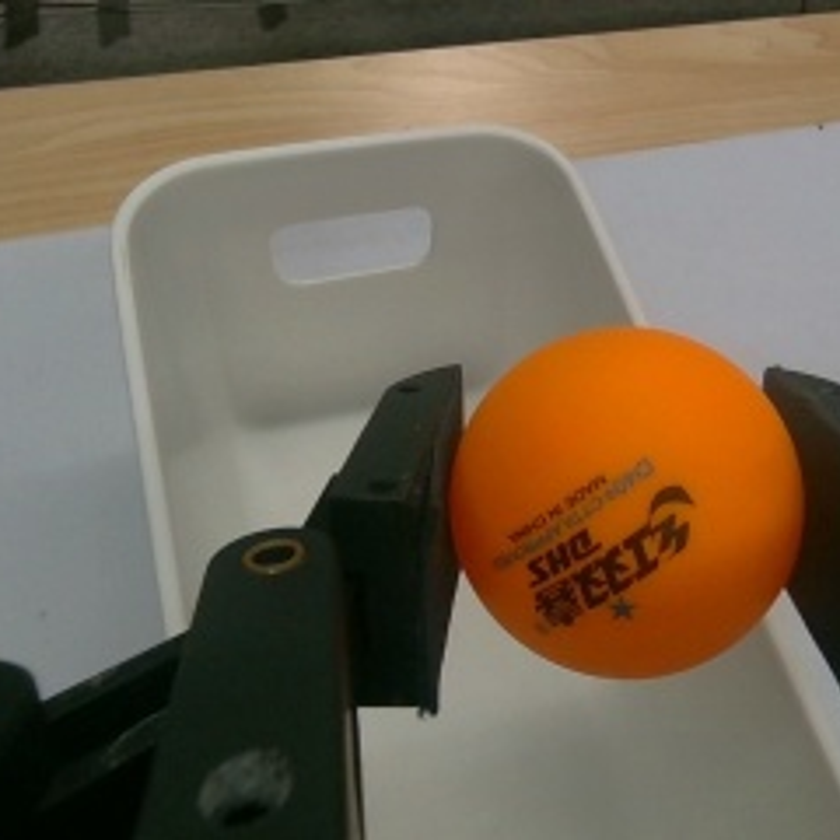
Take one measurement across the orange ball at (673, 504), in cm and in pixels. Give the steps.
Actual size ≈ 4.0 cm
Edges: (453, 504), (803, 504)
Apparent size = 803 - 453 = 350 px
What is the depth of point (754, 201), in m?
0.316
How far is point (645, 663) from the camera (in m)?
0.083
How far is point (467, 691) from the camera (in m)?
0.211
